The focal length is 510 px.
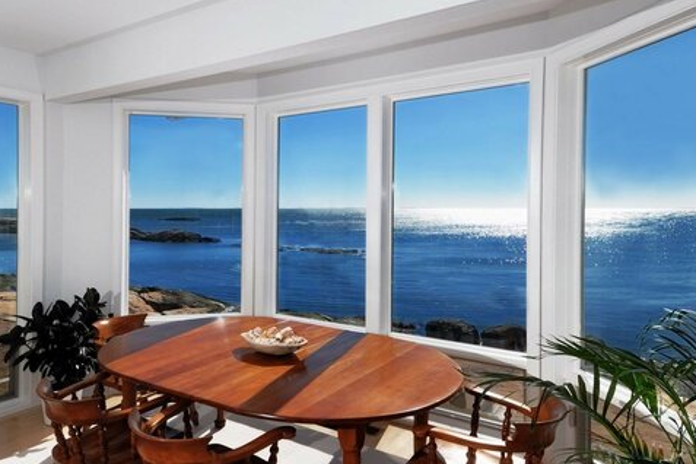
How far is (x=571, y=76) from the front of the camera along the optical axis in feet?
9.59

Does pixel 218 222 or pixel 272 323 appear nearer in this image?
pixel 272 323

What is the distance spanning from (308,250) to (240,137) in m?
1.11

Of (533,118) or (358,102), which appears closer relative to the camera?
(533,118)

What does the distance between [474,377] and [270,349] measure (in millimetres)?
1287

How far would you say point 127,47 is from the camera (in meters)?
3.45

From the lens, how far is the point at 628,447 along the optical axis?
1.44m

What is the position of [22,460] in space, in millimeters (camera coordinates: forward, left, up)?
(3003, 1958, -1374)

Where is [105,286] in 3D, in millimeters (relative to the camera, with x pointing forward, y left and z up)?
(4093, 1964, -444)

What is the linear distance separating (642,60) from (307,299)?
2.73 m

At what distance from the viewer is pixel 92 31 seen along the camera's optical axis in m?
3.43

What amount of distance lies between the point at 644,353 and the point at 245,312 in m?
2.90

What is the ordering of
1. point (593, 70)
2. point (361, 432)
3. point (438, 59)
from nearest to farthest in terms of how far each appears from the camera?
1. point (361, 432)
2. point (593, 70)
3. point (438, 59)

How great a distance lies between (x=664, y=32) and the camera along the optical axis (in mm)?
2374

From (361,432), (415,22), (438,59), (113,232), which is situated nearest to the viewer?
(361,432)

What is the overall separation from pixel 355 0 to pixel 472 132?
1.31m

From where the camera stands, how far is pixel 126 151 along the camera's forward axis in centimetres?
414

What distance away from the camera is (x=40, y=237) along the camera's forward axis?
12.9 ft

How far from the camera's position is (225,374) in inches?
90.0

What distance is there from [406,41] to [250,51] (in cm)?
111

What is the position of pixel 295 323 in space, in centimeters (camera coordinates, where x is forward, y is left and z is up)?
(335, 35, -60)

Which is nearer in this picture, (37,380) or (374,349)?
(374,349)

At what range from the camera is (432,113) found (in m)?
3.57
